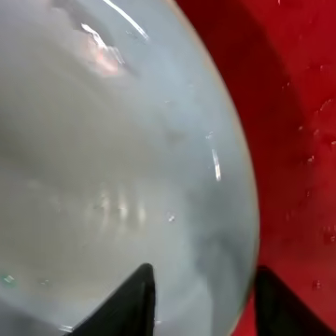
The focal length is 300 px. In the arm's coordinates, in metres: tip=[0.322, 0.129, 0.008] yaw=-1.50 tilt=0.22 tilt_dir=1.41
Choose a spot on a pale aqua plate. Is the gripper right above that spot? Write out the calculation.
Pale aqua plate: at (77, 168)
Spot straight below the gripper: (212, 251)
Gap right in the picture ≈ -0.052 m
Gap up in the picture ≈ 0.026 m
Picture right, in the arm's axes = (cos(yaw), sin(yaw)) = (cos(-1.50), sin(-1.50)) = (0.071, -0.997)
Picture up, in the arm's axes = (-sin(yaw), cos(yaw)) = (0.997, 0.071)
Move = gap right × picture right + gap up × picture up = -0.052 × (0.071, -0.997) + 0.026 × (0.997, 0.071) = (0.022, 0.054) m
Goal = tip + move = (0.322, 0.129) + (0.022, 0.054) = (0.344, 0.183) m
Distance to move = √(0.022² + 0.054²) = 0.058 m
Lined up (within 0.02 m)? 0.058 ≥ 0.02, so no
